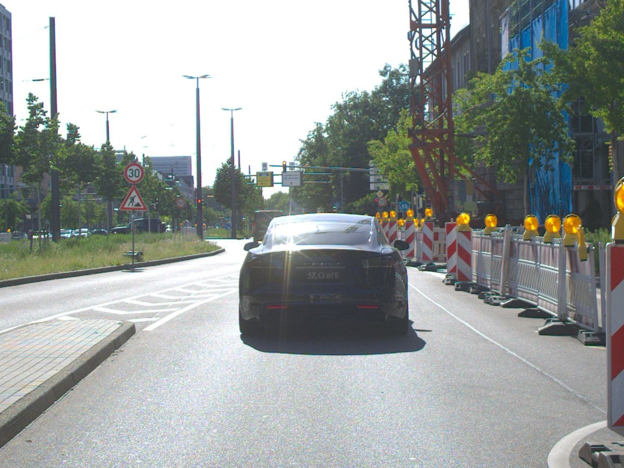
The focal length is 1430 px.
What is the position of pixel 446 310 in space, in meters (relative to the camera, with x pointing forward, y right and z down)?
(20.69, 1.96, 1.10)

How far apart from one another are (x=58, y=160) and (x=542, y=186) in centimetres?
1800

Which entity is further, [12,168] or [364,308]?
[12,168]

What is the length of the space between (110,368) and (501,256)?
12.8 meters

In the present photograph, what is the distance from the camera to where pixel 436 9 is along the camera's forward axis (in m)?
47.9

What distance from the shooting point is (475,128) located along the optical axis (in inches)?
2123

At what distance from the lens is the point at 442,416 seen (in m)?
10.3

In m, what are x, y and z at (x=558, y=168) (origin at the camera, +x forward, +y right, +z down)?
(51.63, 8.90, -2.34)

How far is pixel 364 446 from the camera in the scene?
8864mm

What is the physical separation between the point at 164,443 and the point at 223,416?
1182 millimetres

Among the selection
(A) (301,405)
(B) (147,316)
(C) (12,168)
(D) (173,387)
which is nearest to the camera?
(A) (301,405)

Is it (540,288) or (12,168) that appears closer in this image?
(540,288)

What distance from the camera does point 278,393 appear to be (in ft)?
37.6

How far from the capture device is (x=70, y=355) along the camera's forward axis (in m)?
13.4

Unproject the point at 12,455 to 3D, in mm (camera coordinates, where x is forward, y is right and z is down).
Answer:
(8720, -1833, 1347)

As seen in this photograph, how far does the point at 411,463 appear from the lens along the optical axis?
330 inches

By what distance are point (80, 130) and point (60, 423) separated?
54.0 meters

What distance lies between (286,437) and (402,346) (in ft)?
19.6

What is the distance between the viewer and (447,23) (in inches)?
1901

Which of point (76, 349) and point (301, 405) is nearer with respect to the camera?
point (301, 405)

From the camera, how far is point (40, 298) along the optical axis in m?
23.7

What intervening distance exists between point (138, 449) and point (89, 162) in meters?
54.5

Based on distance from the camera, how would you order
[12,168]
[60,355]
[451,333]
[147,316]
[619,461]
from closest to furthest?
[619,461], [60,355], [451,333], [147,316], [12,168]
